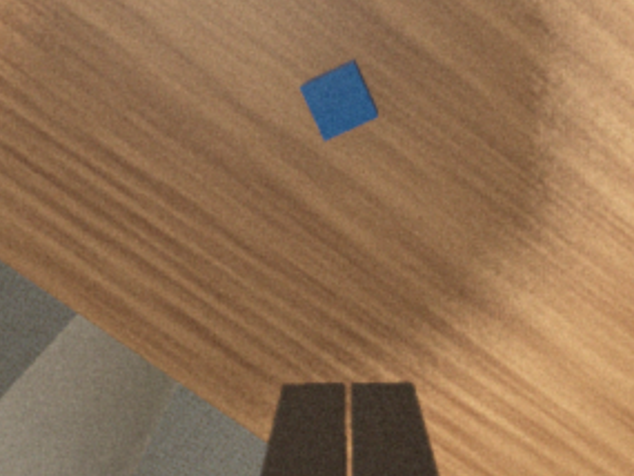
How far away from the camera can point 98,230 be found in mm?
400

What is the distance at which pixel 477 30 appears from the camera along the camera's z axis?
0.37m

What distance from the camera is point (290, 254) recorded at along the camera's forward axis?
0.40 meters

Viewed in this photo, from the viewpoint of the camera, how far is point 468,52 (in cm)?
37.1

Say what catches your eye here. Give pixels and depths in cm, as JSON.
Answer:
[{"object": "cube", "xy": [339, 101], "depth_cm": 35.7}]

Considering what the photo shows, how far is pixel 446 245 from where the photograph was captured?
39.2 centimetres

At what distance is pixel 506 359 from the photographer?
404mm
